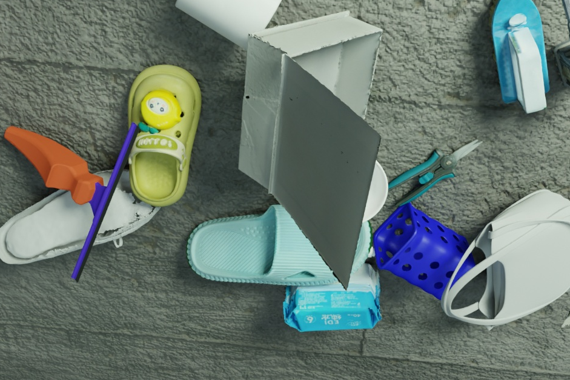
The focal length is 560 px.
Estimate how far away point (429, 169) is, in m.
0.756
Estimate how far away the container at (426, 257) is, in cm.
79.8
